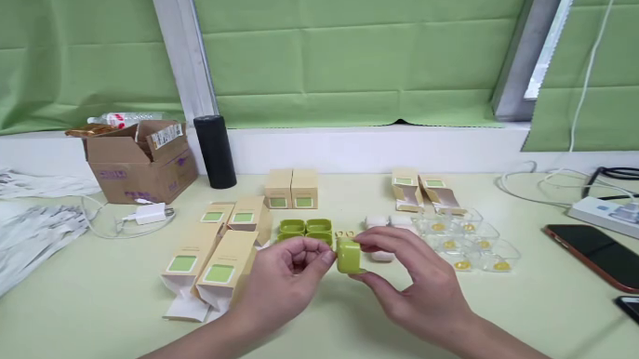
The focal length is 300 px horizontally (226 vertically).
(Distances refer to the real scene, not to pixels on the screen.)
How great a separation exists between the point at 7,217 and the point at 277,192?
57.9 centimetres

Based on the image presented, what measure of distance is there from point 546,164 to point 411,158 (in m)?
0.311

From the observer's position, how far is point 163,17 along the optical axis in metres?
0.580

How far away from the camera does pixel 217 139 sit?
63.2 cm

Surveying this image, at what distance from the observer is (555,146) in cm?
74.0

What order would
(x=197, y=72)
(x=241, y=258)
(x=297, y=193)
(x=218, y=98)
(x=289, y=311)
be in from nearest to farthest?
(x=289, y=311)
(x=241, y=258)
(x=297, y=193)
(x=197, y=72)
(x=218, y=98)

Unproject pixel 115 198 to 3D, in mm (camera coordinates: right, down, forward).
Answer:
(-455, 58, 619)

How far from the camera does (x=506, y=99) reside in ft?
2.439

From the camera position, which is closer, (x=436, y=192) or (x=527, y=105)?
(x=436, y=192)

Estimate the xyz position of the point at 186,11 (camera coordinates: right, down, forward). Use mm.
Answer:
(-288, -479, 575)

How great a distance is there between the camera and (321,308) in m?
0.383

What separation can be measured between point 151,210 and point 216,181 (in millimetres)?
176

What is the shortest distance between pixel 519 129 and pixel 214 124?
700mm

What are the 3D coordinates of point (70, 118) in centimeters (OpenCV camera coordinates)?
(-73.0, -23.3, 77.5)

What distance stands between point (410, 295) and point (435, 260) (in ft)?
0.160

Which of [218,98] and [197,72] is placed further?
[218,98]

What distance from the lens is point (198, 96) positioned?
69.6cm

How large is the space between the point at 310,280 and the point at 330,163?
51.8cm

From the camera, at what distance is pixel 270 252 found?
312 mm

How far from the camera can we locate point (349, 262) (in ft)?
1.050

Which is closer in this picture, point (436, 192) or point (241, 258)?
point (241, 258)

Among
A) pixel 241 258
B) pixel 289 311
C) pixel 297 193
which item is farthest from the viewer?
pixel 297 193

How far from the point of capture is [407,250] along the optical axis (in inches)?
11.75
